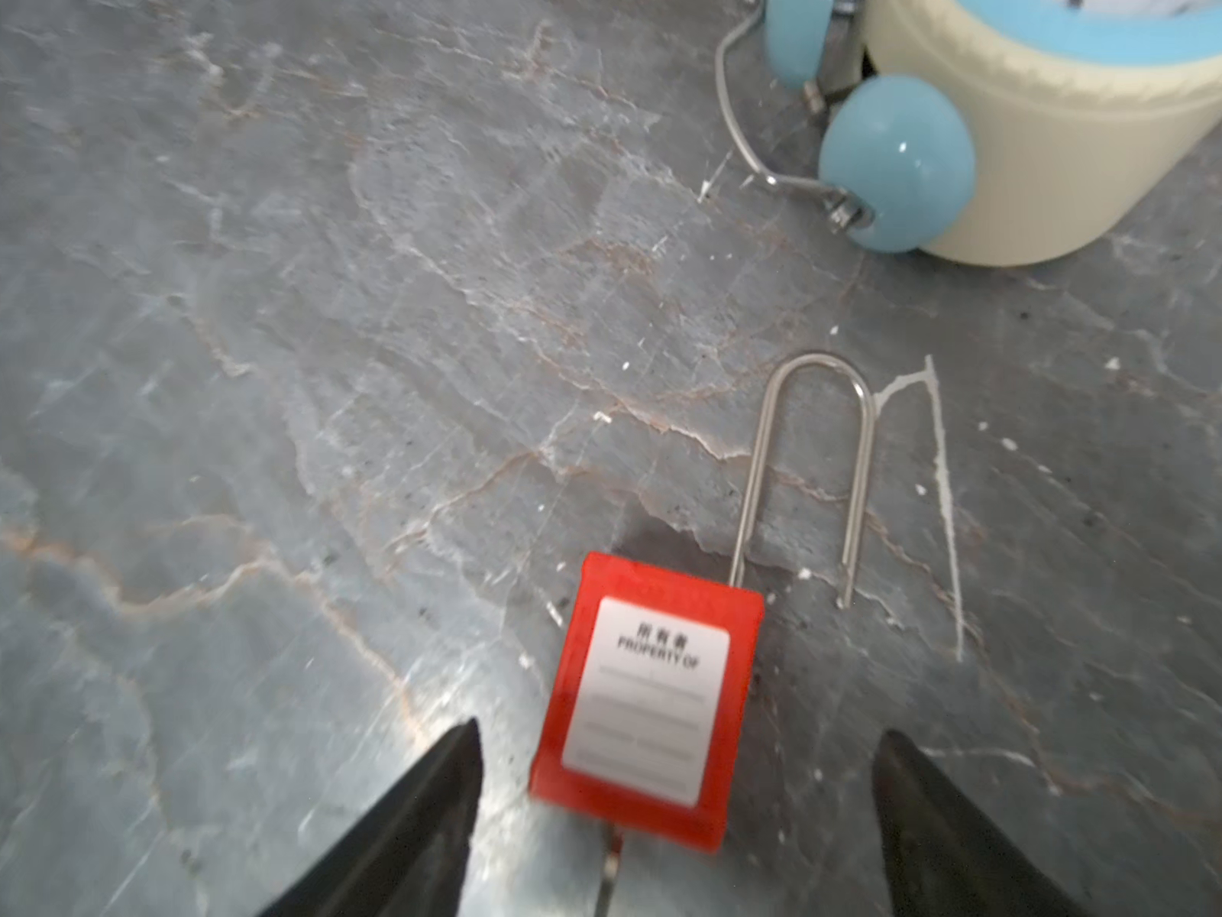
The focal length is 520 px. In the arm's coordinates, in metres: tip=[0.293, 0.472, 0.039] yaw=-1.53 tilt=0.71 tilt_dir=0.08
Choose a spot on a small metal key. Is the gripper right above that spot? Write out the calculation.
Small metal key: at (609, 866)
Where the gripper would land: (673, 743)
Offset right in the picture ~ -0.015 m
Offset up in the picture ~ -0.028 m
Picture right, in the arm's axes = (cos(yaw), sin(yaw)) = (cos(-1.53), sin(-1.53)) = (0.041, -0.999)
Picture up, in the arm's axes = (-sin(yaw), cos(yaw)) = (0.999, 0.041)
Move = offset right * picture right + offset up * picture up = -0.015 * (0.041, -0.999) + (-0.028) * (0.999, 0.041) = (-0.029, 0.014) m
Goal = tip + move = (0.293, 0.472) + (-0.029, 0.014) = (0.264, 0.486) m
Distance to move = sqrt((-0.029)**2 + 0.014**2) = 0.032 m
Lined up (within 0.02 m)? 0.032 >= 0.02, so no
